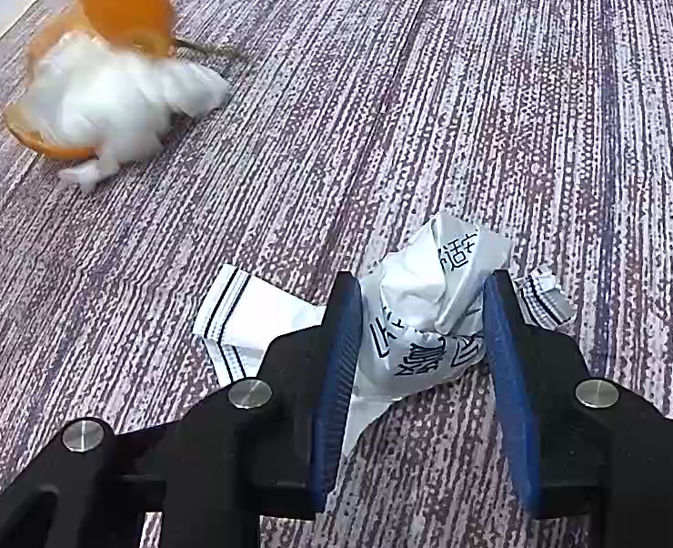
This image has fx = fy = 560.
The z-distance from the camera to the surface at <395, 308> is 13.0 cm.
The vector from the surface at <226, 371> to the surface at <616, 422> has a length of 10.4 cm.
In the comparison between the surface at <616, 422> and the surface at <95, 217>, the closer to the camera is the surface at <616, 422>.
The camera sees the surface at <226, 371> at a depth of 14.9 cm.
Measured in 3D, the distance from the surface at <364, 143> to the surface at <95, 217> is 11.4 cm.
